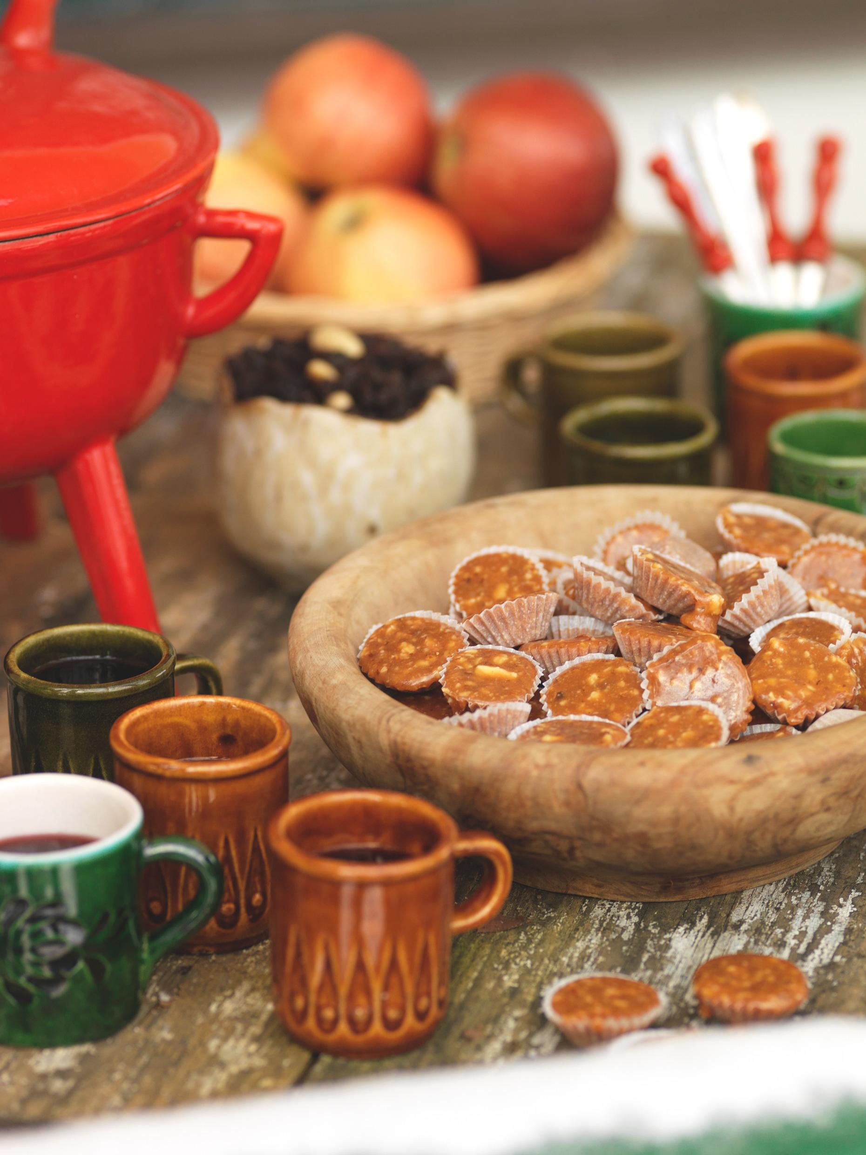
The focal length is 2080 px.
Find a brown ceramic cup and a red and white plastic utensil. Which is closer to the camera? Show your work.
Brown ceramic cup: at (369, 917), depth: about 49.0 cm
Red and white plastic utensil: at (818, 227), depth: about 76.5 cm
Depths: 49.0 < 76.5
Closer to the camera: brown ceramic cup
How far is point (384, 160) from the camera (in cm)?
82.9
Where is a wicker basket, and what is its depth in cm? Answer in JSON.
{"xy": [436, 320], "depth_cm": 77.0}
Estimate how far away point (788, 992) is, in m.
0.511
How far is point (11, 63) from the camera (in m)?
0.597
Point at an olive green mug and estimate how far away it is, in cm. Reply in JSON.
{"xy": [589, 373], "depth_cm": 72.1}
